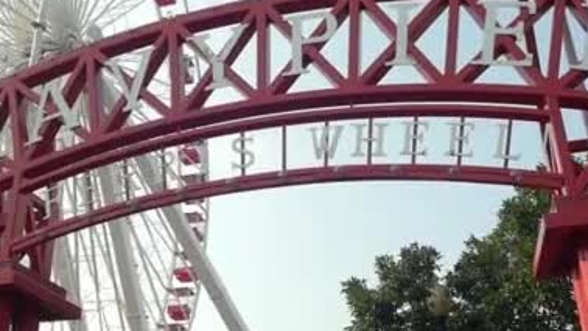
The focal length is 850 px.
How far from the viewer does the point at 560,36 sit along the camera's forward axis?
1036 cm

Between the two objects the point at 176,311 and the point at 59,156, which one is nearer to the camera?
the point at 59,156

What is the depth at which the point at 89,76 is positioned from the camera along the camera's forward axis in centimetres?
1173

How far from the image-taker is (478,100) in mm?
10543

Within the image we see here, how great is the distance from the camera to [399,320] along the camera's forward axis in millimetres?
21693

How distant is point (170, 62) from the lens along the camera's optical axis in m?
11.5

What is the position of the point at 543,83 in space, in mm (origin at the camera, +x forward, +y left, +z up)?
(10310, -3003, 994)

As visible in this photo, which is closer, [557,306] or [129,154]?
[129,154]

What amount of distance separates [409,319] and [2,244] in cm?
1269

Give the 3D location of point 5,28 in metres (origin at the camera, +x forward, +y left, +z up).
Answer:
(21.91, 7.57, 3.59)

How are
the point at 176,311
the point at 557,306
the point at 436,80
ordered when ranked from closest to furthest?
the point at 436,80, the point at 557,306, the point at 176,311

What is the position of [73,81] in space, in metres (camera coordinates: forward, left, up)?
(11.90, 3.12, 1.19)

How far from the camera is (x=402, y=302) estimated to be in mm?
21832

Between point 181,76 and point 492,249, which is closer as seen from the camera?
point 181,76

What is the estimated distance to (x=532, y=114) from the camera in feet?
34.5

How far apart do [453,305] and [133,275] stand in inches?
324

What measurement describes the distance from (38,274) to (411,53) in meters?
5.92

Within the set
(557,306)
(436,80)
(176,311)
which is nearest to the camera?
(436,80)

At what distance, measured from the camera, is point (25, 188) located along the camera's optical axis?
37.7 ft

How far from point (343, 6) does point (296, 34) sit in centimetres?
72

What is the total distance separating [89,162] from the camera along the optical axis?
11708 mm

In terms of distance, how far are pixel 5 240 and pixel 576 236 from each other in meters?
7.15

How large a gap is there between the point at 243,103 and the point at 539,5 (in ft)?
12.8
